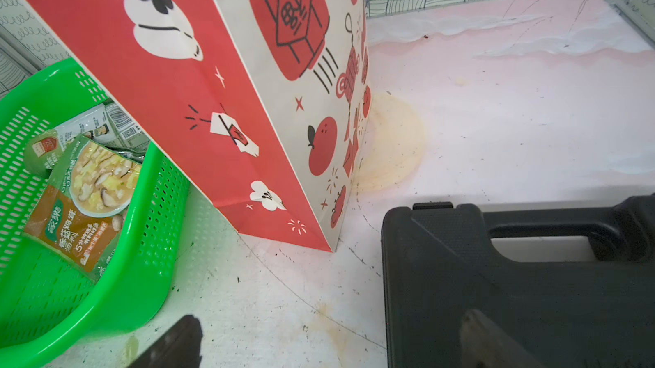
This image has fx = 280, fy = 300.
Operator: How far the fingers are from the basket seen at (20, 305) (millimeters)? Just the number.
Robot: 387
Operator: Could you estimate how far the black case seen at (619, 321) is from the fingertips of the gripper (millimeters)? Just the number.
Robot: 163
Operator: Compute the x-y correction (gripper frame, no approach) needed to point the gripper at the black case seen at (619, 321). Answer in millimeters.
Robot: 153 right, 43 down
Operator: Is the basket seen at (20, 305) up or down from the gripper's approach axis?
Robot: down
